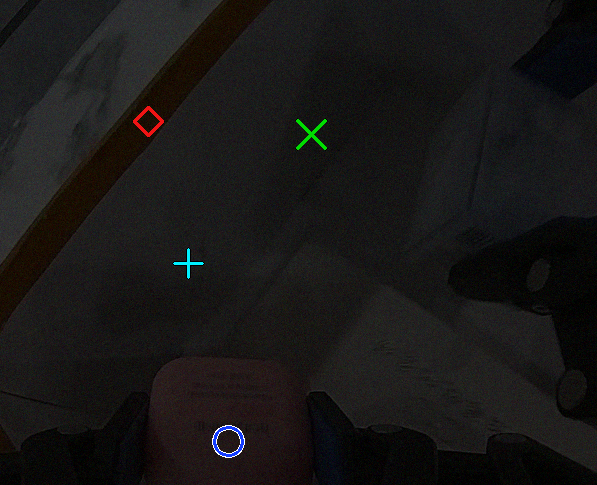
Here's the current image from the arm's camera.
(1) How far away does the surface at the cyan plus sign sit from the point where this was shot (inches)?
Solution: about 8.2 inches
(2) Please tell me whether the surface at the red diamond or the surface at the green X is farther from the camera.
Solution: the surface at the green X
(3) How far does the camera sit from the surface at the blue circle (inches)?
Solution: about 4.8 inches
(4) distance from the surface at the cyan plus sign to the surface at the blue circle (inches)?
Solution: about 3.8 inches
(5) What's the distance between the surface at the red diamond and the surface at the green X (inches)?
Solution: about 3.1 inches
